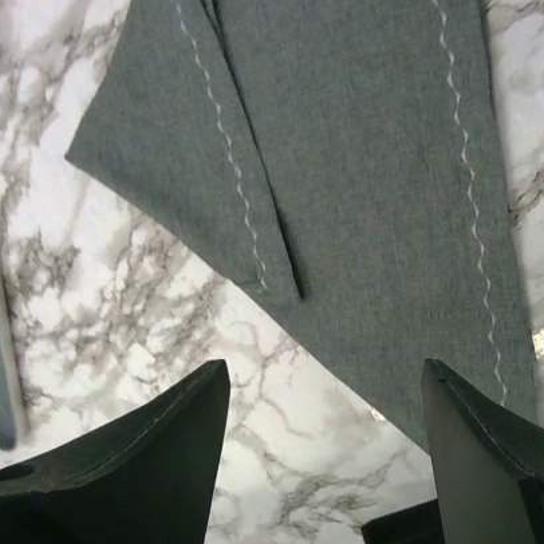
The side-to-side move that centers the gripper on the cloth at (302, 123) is 0.8 in to the left.
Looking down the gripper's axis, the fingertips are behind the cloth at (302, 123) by 9.2 in.
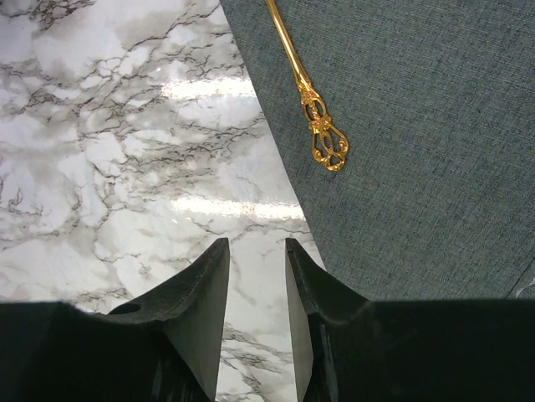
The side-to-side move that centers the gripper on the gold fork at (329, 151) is 1.9 in to the right.
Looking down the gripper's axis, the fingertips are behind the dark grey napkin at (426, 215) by 2.2 in.
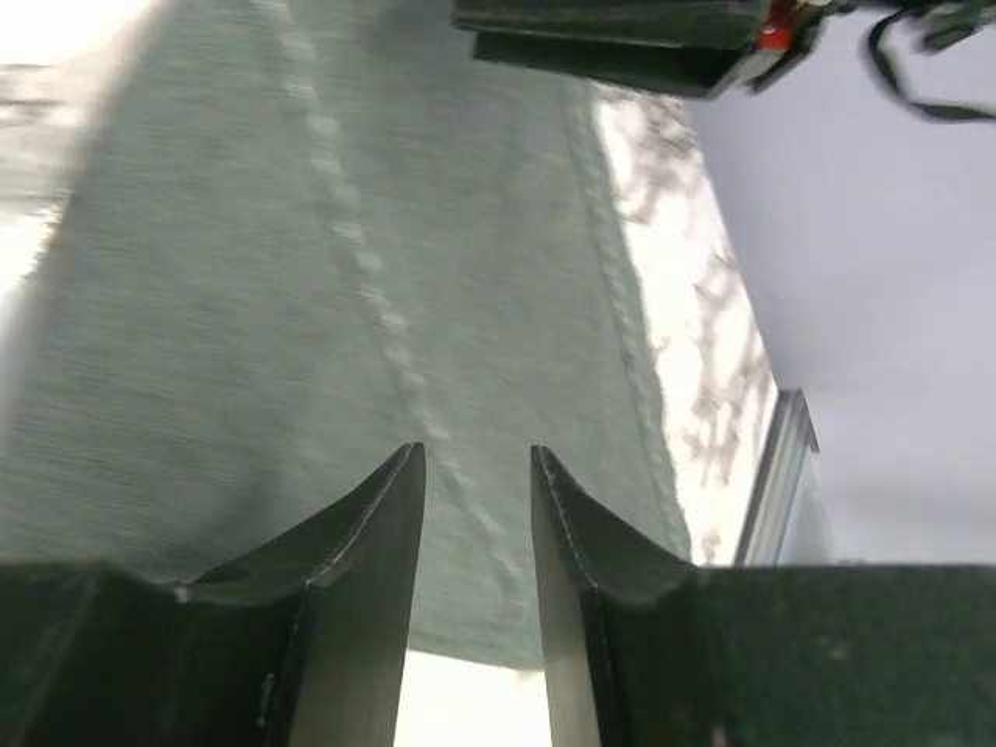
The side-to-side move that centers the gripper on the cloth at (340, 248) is 1.9 in to the left.
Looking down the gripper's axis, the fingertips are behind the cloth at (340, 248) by 3.3 in.
